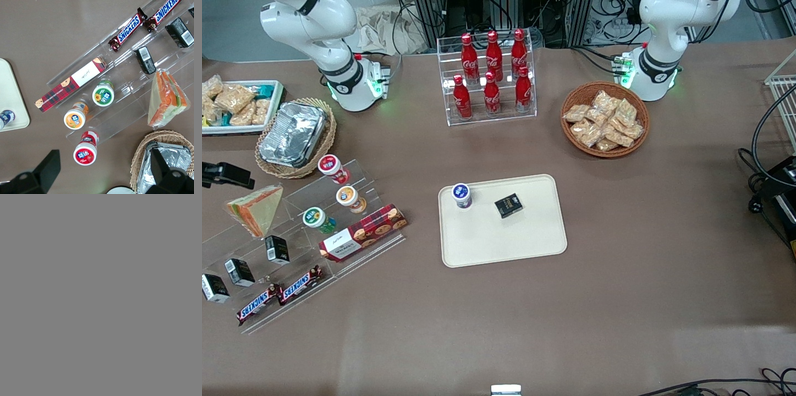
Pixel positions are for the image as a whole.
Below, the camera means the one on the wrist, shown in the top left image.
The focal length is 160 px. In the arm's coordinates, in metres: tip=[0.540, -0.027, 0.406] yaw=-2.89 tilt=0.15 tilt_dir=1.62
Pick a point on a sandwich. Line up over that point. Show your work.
Sandwich: pixel (166, 99)
Going straight down, the gripper lands at: (117, 81)
Offset right in the image ≈ 0.106 m
Offset up in the image ≈ 0.001 m
Image right, in the arm's axes = (cos(yaw), sin(yaw)) = (cos(-2.89), sin(-2.89)) = (-0.969, -0.249)
Image up, in the arm's axes = (-sin(yaw), cos(yaw)) = (0.249, -0.969)
Move = offset right × image right + offset up × image up = 0.106 × (-0.969, -0.249) + 0.001 × (0.249, -0.969) = (-0.102, -0.027) m
Target = tip + move = (0.540, -0.027) + (-0.102, -0.027) = (0.438, -0.054) m
Distance to move = √((-0.102)² + (-0.027)²) = 0.106 m
Lined up before moving (within 0.02 m)? 0.106 ≥ 0.02, so no
